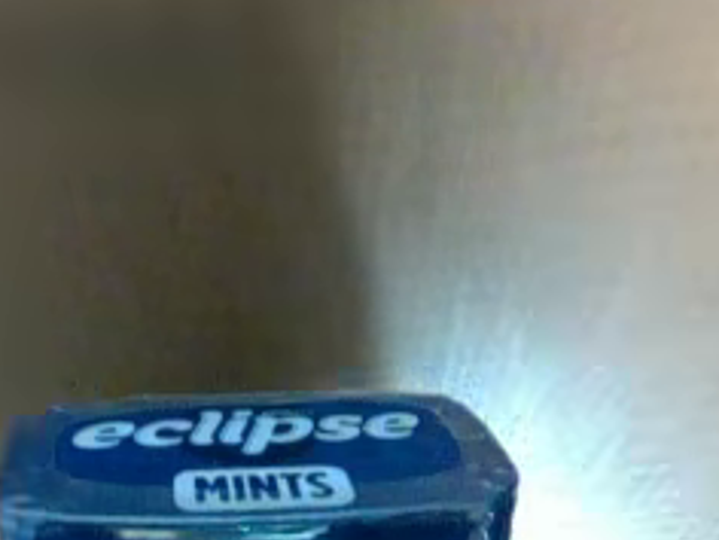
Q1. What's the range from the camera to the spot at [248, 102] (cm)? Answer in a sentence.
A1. The camera depth at the spot at [248, 102] is 11 cm.

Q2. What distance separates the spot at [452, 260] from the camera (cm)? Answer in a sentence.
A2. From the lens, the spot at [452, 260] is about 12 cm away.

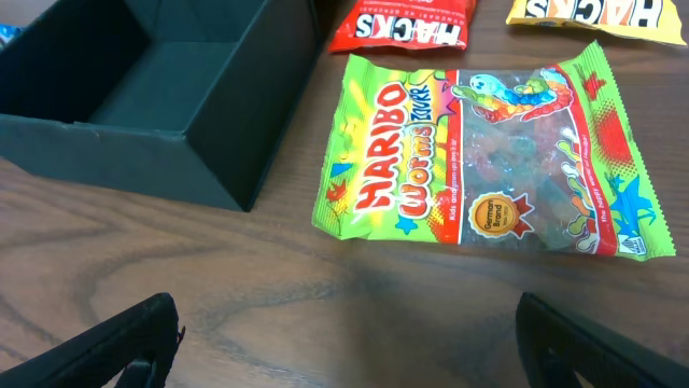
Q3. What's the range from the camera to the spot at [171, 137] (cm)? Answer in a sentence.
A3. The camera depth at the spot at [171, 137] is 17 cm.

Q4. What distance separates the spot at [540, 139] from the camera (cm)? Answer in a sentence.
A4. From the lens, the spot at [540, 139] is about 21 cm away.

